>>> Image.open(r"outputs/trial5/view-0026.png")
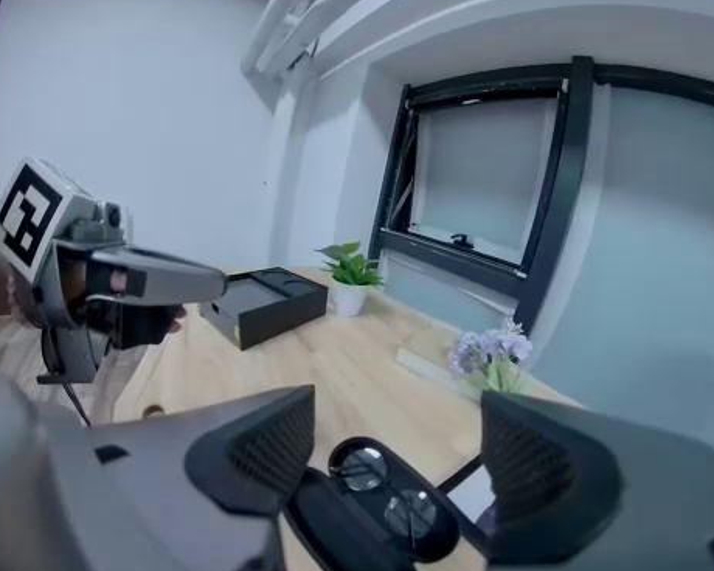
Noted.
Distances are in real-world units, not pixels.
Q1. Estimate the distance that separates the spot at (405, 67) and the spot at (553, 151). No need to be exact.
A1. Roughly 83 cm in a straight line.

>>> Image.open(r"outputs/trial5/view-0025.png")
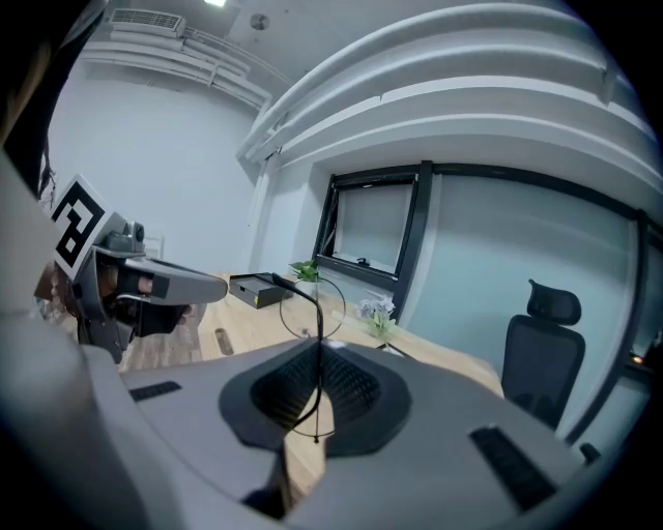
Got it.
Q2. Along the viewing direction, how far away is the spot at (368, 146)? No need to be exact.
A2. 92 cm from the camera.

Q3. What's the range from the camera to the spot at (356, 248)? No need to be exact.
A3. About 147 cm.

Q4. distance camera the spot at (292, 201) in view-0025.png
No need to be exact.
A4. That's 149 cm.

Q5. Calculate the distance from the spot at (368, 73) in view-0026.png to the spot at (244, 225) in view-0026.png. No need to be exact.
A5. roughly 146 cm

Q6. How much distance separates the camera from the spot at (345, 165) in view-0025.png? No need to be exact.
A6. 126 cm or so.

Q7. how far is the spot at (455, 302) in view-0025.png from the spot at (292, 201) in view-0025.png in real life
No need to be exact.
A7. That's roughly 160 cm.

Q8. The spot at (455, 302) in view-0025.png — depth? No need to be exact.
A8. I'd say 81 cm.

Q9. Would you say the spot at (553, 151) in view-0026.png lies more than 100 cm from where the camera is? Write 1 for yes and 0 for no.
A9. 0

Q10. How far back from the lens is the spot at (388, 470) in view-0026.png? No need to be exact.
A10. It's 23 cm away.

